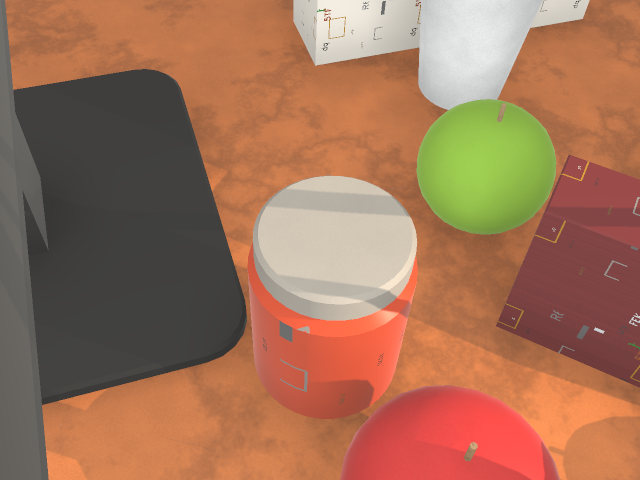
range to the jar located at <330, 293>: 0.260 m
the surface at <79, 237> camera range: 0.383 m
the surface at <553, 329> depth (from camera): 0.350 m
